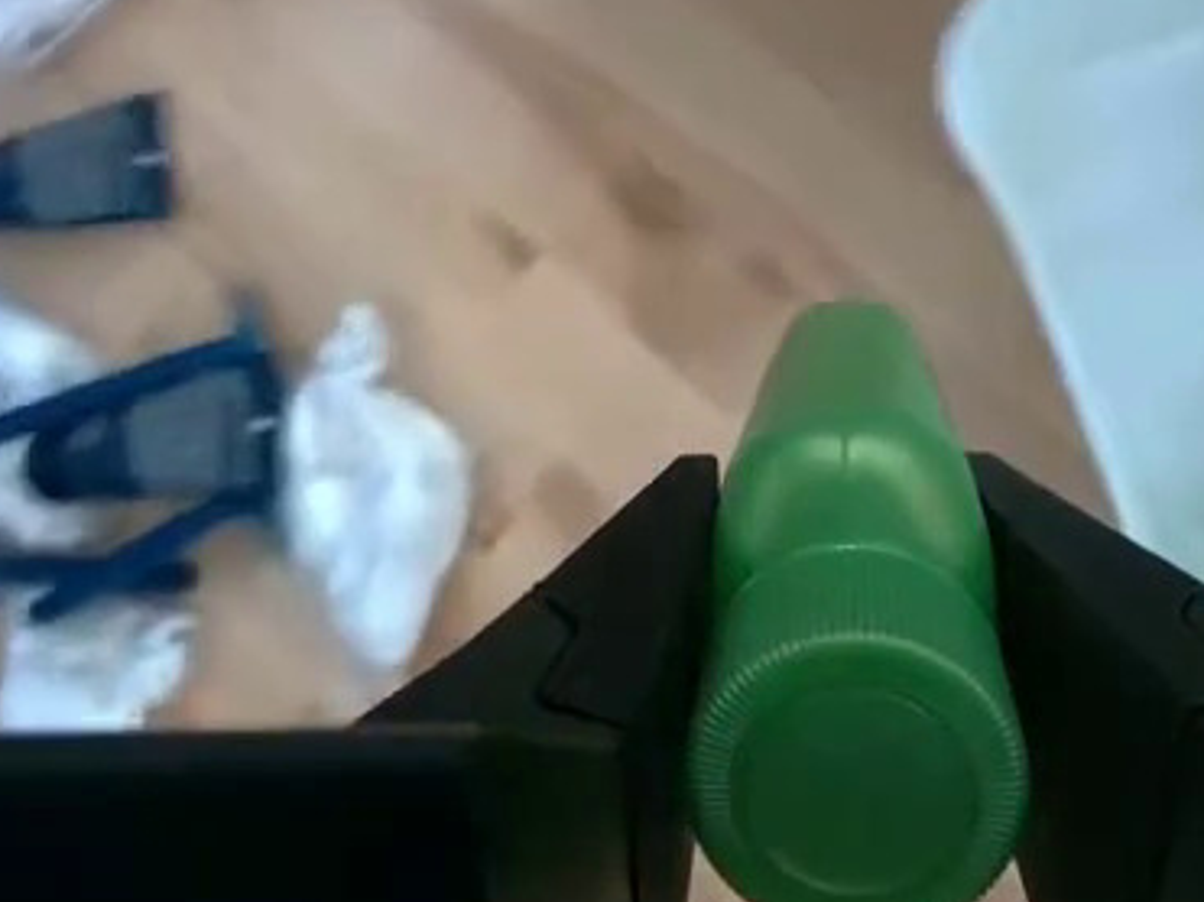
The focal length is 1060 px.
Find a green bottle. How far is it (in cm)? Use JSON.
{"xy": [861, 783], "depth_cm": 6.8}
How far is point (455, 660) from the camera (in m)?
0.066
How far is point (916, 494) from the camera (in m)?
0.083
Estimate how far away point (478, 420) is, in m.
0.334
